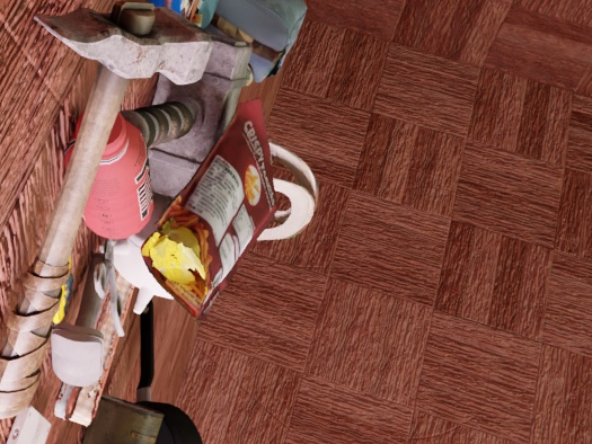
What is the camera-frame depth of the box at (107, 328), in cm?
108.3
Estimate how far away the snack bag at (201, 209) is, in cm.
101.4
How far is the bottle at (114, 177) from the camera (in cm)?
79.1
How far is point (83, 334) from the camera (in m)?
0.941
